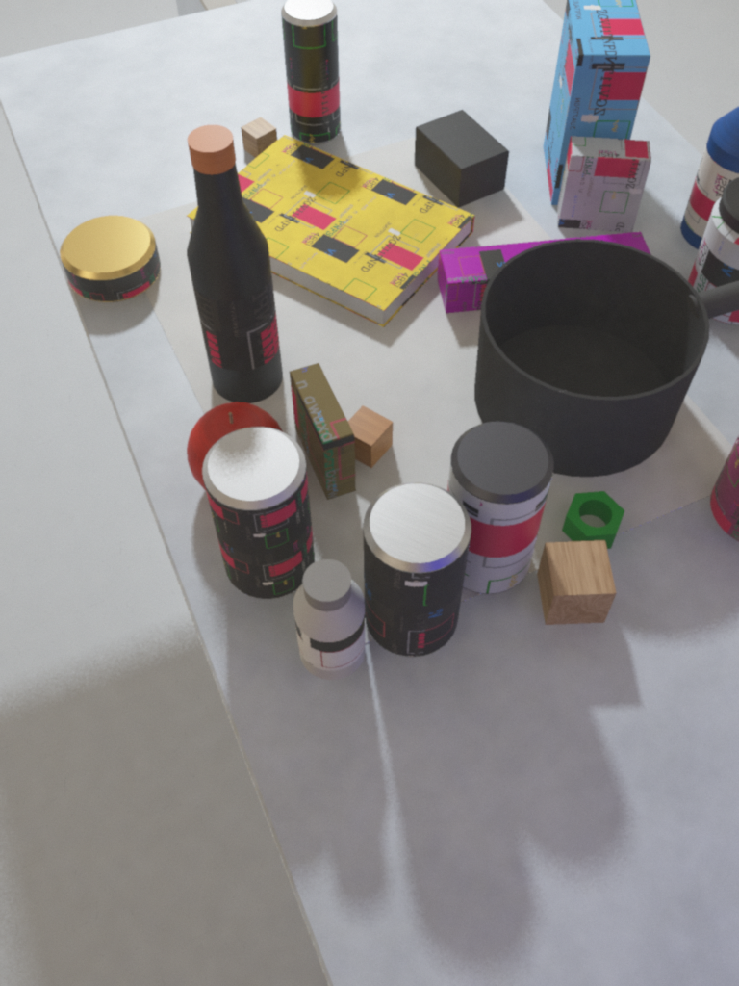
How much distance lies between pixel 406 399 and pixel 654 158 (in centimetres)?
41.5

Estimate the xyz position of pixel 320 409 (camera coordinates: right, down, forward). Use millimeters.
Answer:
(-35, -61, 713)

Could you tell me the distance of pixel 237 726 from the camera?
64.9cm

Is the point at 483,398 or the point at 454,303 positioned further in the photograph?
the point at 454,303

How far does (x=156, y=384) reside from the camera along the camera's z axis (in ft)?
2.70

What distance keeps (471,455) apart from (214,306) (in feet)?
0.77

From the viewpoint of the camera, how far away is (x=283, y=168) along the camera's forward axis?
3.139ft

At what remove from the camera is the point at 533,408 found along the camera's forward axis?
719mm

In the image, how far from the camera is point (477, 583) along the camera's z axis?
2.266 ft

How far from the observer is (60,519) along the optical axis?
5.207 ft

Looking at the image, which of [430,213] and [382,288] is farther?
[430,213]

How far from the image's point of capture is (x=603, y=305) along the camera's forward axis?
32.67 inches

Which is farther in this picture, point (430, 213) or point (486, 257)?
point (430, 213)

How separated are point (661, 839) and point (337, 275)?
20.79 inches

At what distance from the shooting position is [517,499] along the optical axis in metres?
0.61

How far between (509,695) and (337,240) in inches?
17.89

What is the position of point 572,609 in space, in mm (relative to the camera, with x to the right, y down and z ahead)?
(140, 80, 674)
